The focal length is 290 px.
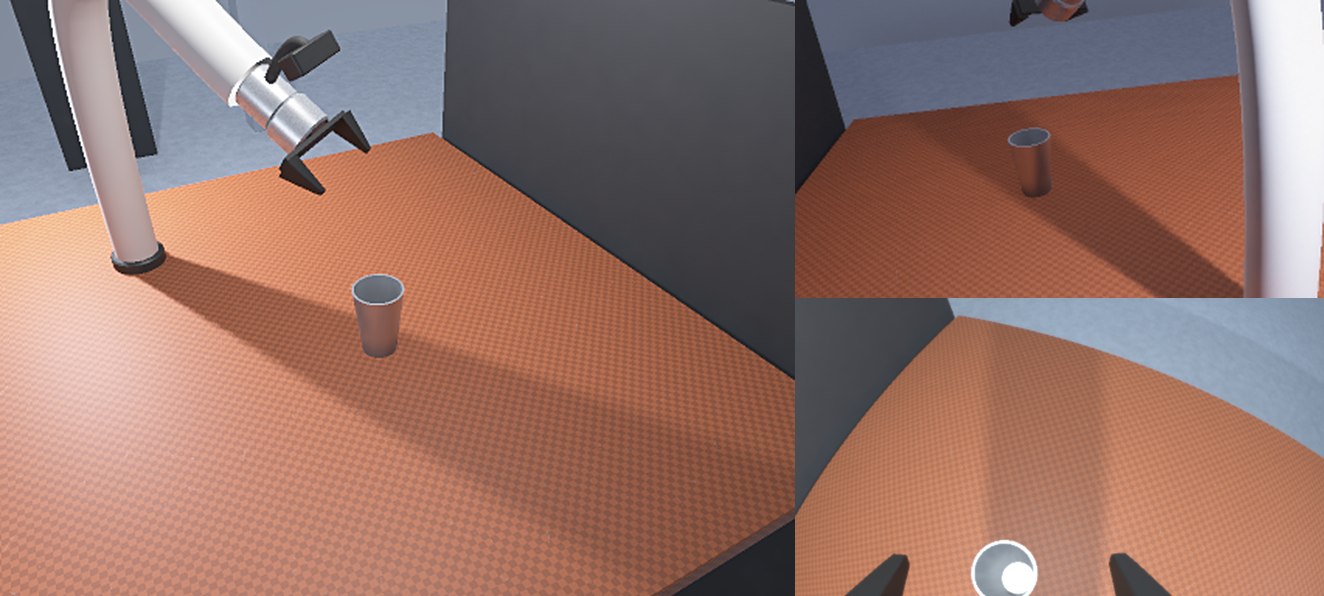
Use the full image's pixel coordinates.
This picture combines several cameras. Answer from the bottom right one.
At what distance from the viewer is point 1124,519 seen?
41.4 cm

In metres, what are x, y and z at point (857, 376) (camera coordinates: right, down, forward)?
(-0.439, -0.164, 0.507)

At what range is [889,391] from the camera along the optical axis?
562 millimetres

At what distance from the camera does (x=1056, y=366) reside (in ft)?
1.864

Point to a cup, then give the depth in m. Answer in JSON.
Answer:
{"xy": [1004, 573], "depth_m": 0.374}

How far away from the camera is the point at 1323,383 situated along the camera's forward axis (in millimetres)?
1602

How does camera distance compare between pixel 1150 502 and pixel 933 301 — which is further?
pixel 933 301

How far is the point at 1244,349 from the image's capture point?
5.672 feet

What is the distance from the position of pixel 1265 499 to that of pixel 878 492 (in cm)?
70.0

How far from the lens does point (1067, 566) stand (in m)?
0.383

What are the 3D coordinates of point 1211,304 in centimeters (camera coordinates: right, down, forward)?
(131.7, -119.4, 200.0)

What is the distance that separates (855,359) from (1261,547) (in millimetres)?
859

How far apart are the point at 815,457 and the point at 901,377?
277 millimetres

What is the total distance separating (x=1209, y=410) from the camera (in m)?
0.508

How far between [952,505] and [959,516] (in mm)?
24

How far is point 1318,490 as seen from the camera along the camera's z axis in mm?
417
